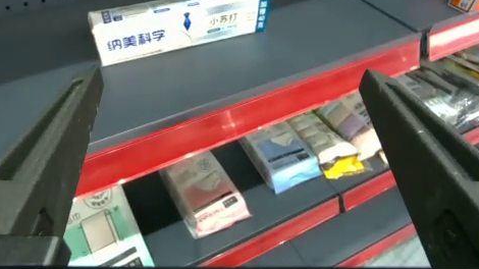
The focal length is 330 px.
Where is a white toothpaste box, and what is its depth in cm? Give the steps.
Position in the image: (180, 19)
Endpoints: (95, 39), (267, 8)
Apparent span = √((267 - 95)² + (39 - 8)²) = 175 px
Physical span ≈ 22.2 cm
Distance from the camera = focal length · physical span / apparent span = 330 · 22.2 / 175 = 41.9 cm
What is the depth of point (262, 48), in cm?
43.4
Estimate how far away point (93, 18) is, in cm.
39.4
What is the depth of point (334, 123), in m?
0.851
